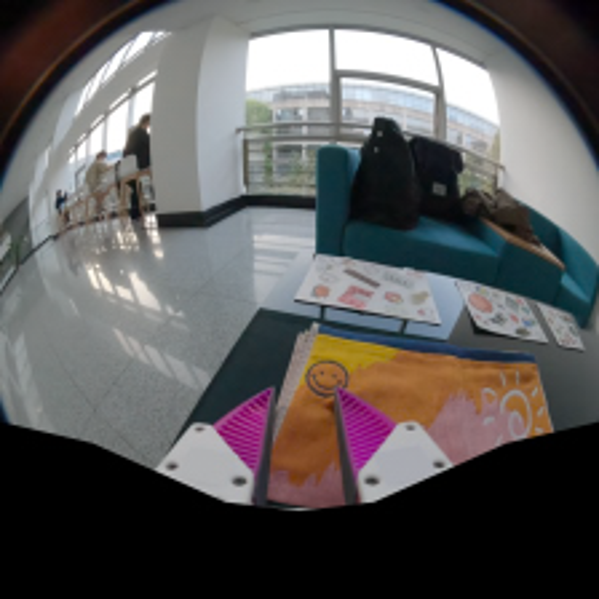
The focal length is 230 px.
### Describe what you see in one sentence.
In a bright indoor space with large windows, a gripper with pink fingers is over a colourful cloth item on a dark low table, with printed sheets beyond it, a teal sofa holding dark bags, and people in the background.

### please estimate depth for the teal sofa at [469, 236]
Report lengths in m. Reply in plain English.
I'd estimate 0.74 meters.

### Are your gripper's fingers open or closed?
Open, with a gap between them

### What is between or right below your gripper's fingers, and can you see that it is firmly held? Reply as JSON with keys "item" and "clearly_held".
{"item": "colourful cloth item with a smiley face and a sun", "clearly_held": false}

